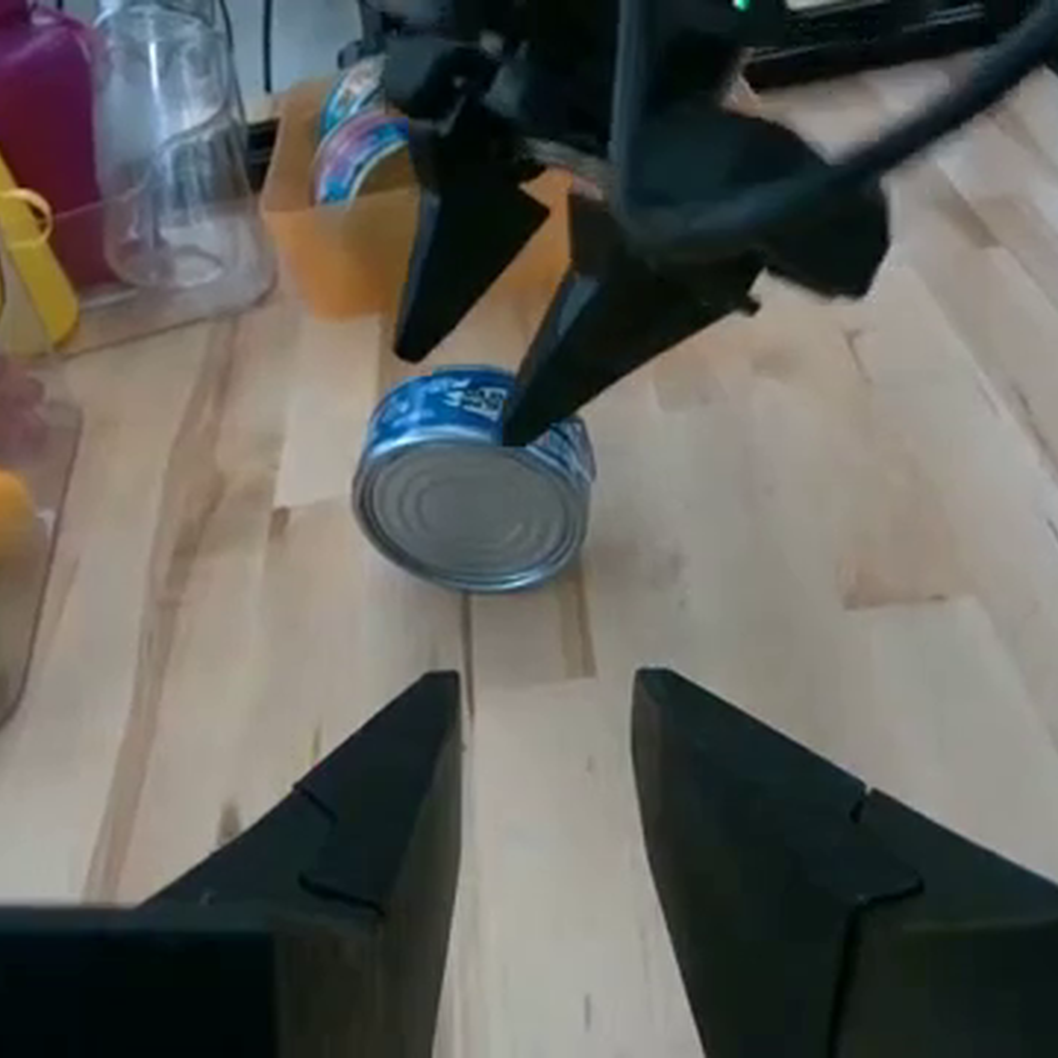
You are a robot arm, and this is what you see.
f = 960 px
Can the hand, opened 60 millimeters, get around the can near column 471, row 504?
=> nope
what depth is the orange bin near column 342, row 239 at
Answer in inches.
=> 18.9 inches
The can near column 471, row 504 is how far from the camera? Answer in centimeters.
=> 32.6 centimeters
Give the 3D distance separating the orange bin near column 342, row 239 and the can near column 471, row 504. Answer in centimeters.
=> 21.7 centimeters
